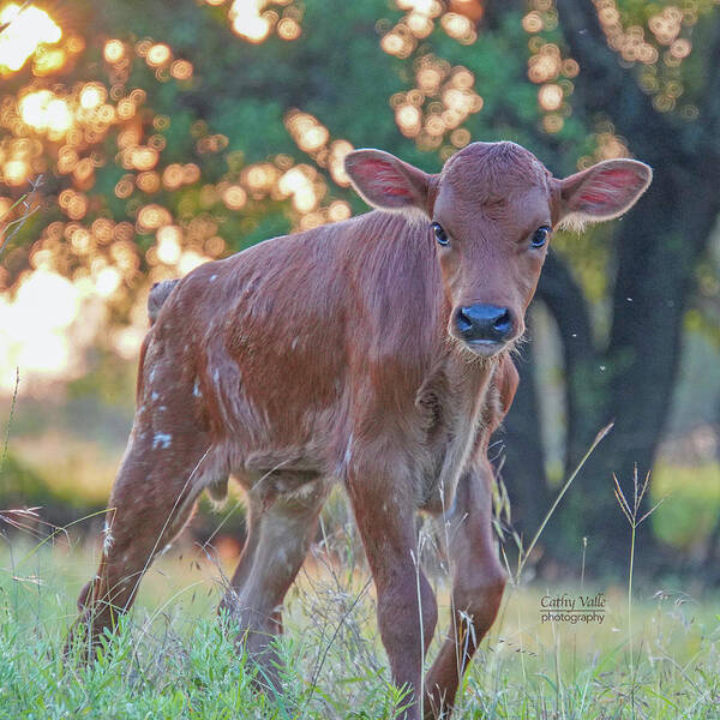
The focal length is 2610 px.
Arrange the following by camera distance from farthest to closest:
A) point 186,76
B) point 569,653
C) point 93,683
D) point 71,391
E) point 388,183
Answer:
point 71,391 → point 186,76 → point 569,653 → point 388,183 → point 93,683

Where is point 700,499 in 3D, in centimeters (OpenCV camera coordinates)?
(683, 281, 5237)

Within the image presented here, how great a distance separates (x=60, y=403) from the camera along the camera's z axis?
244ft

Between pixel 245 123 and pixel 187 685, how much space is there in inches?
661

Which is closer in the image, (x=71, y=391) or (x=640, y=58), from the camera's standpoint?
(x=640, y=58)

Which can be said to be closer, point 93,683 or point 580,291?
point 93,683

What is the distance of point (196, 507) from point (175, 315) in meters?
0.91

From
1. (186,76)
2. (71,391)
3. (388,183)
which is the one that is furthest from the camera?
(71,391)

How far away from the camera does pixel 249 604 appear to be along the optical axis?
448 inches

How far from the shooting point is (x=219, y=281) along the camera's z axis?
1174 cm

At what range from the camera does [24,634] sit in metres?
9.60

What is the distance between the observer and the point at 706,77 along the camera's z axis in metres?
27.1

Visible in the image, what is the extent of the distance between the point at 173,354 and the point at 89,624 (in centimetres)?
259

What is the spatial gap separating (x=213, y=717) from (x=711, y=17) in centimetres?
2173

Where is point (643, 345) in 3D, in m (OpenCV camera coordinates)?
(3.04, -0.16, 27.95)

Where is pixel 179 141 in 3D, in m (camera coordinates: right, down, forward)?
(-1.81, -2.20, 26.20)

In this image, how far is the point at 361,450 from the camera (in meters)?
9.50

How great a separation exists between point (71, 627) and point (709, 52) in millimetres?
19252

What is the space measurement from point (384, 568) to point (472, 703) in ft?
1.86

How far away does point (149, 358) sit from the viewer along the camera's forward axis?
11680mm

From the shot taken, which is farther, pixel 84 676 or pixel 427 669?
pixel 427 669

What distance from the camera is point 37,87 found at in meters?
26.0

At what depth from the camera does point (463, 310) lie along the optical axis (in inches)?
347
